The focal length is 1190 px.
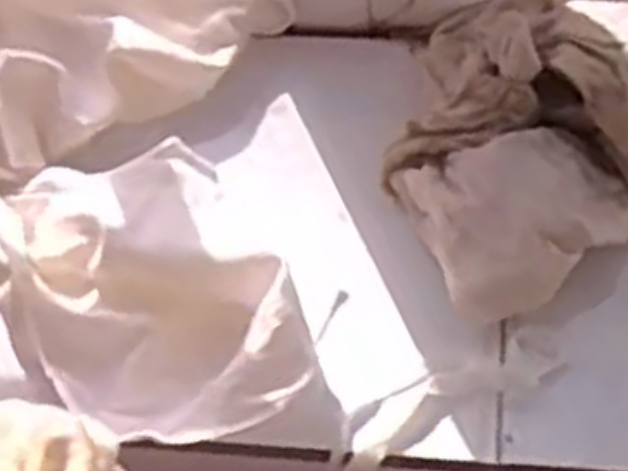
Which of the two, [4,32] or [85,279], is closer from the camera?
[85,279]

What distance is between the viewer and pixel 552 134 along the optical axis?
0.490m

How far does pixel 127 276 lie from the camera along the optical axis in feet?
1.558

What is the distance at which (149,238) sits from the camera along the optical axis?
1.522 ft

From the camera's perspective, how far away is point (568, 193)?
0.470 m

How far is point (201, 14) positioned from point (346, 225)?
4.71 inches

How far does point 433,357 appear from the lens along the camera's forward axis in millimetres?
478

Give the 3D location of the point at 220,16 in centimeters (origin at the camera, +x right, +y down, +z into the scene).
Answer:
(-4.2, -9.8, 53.5)

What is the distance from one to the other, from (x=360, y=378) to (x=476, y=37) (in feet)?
0.540

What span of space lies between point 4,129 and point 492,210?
209 mm

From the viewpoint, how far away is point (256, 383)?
0.445 m

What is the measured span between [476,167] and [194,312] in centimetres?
12.9

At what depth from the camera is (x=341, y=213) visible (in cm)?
50.7

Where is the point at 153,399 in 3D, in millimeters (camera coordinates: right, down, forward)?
(-62, 64, 470)

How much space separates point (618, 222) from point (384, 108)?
117 mm

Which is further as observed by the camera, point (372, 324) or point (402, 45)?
point (402, 45)

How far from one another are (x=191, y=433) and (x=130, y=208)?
0.091 m

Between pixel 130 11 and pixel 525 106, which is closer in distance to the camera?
pixel 525 106

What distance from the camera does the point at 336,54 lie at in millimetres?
553

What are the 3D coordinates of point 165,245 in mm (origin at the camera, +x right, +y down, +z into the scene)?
(-57, 4, 463)

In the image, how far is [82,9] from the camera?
0.548 meters
